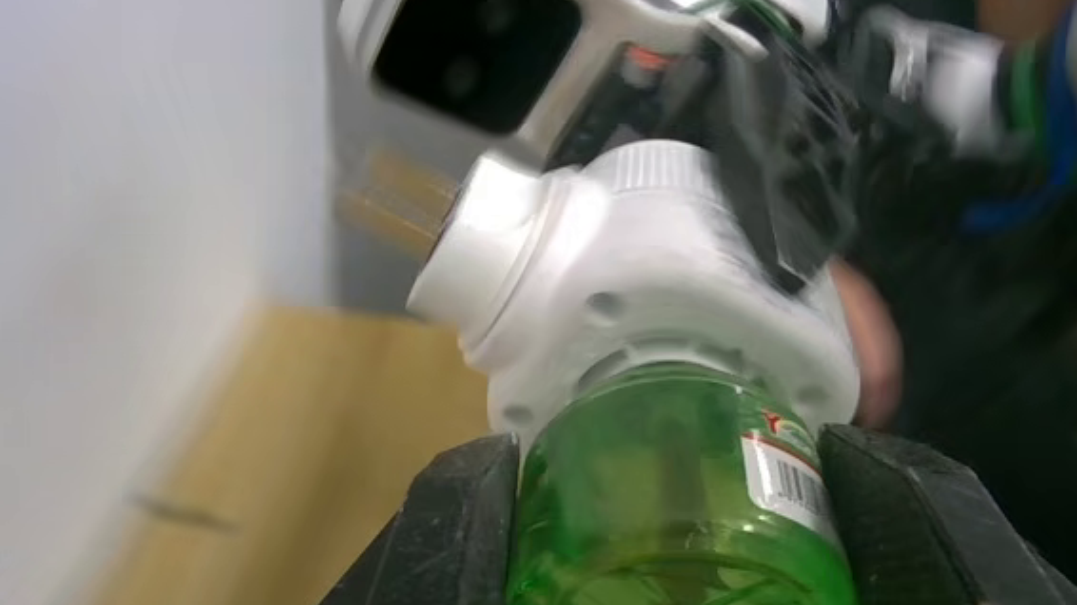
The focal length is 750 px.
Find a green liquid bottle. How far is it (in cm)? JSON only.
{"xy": [684, 558], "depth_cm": 7.7}
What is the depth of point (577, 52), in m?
0.177
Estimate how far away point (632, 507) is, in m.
0.080
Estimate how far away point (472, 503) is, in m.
0.077
